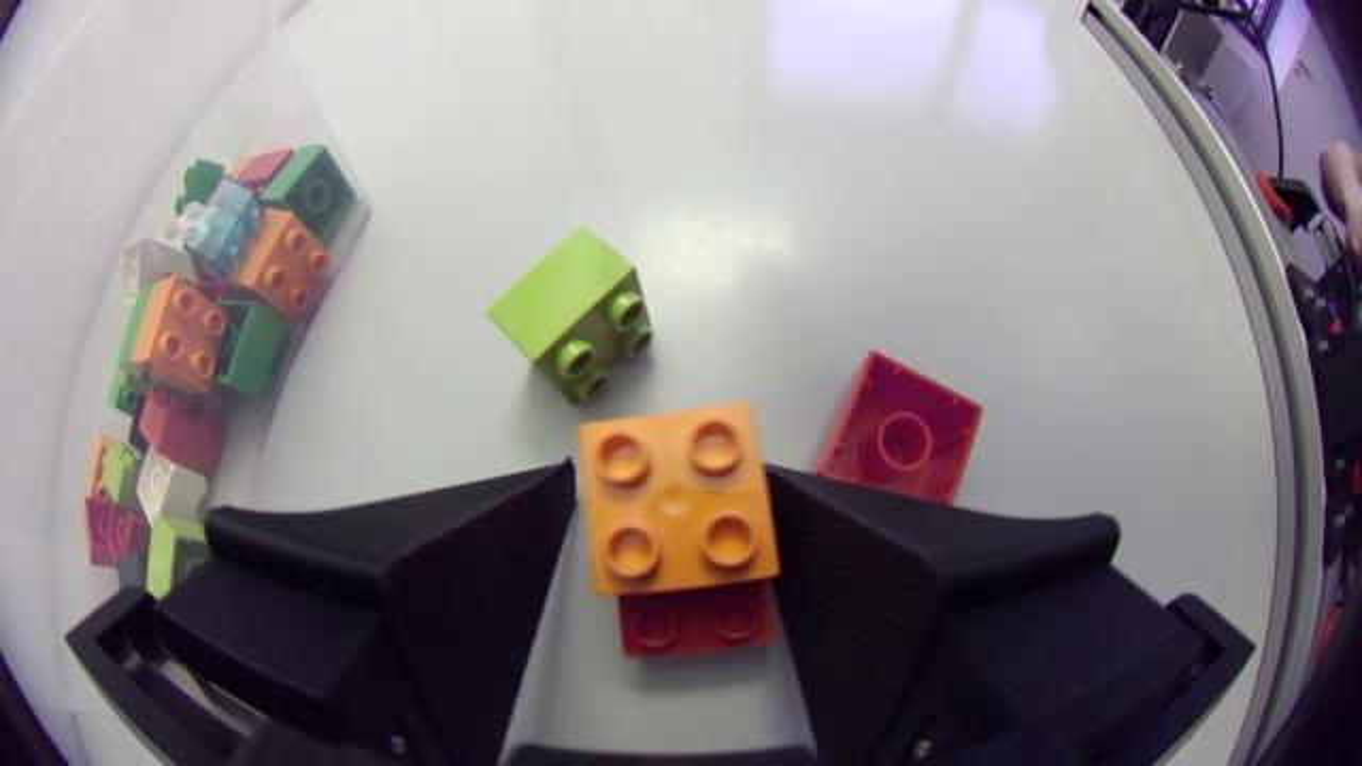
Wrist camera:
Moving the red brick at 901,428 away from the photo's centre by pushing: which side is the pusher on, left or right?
left
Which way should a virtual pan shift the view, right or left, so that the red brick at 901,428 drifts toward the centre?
right
